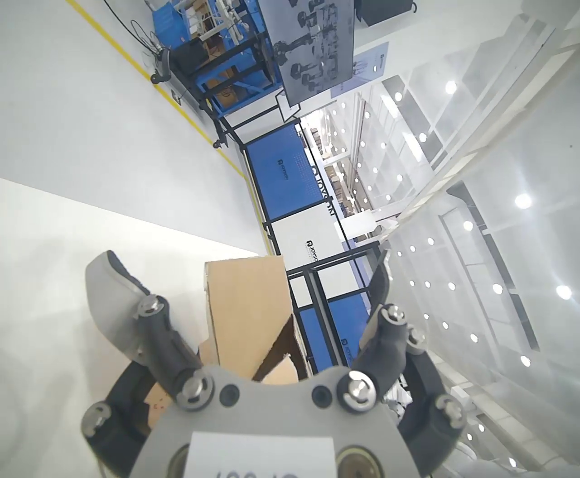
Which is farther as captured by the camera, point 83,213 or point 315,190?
point 315,190

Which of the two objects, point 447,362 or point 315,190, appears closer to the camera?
point 315,190

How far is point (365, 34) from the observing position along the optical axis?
101.33 inches

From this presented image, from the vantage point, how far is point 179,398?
0.06 metres

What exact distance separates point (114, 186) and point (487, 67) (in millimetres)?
5209

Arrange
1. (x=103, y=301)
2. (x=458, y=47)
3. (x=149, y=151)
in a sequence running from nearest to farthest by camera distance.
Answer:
1. (x=103, y=301)
2. (x=149, y=151)
3. (x=458, y=47)

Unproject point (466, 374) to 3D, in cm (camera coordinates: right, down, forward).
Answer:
(425.2, 296.2, 454.2)

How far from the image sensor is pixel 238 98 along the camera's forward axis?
291.6 cm

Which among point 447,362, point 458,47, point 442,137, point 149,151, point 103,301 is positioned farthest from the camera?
point 447,362

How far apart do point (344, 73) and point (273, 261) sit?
300.2 cm

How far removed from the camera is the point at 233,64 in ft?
7.76

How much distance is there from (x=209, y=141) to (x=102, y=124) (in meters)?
1.56

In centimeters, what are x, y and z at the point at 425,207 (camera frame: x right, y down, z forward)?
(364.0, -87.9, 519.4)

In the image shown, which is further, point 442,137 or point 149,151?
point 442,137

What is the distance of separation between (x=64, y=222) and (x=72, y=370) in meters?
0.16

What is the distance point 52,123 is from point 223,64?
83.37 inches

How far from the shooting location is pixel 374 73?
2988 mm

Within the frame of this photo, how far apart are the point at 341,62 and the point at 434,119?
3077 mm

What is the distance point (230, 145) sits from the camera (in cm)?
332.2

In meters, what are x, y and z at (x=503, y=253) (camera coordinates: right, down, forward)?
(4.279, 0.203, 3.826)

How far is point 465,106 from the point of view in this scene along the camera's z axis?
11.628 ft

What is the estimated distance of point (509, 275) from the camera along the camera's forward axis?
3.65 meters

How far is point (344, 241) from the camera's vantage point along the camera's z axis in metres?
3.24
